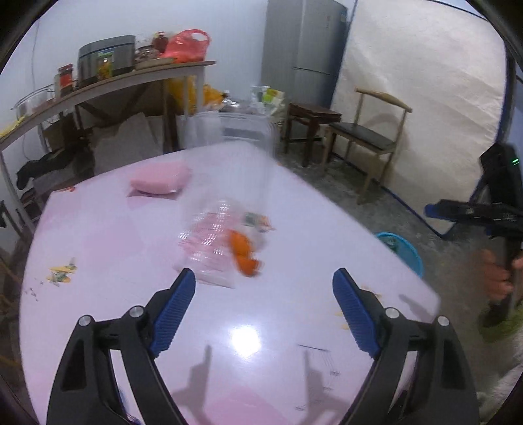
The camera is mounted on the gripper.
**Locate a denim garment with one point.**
Can't see any denim garment

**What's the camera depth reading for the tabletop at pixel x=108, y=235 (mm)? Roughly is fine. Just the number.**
241

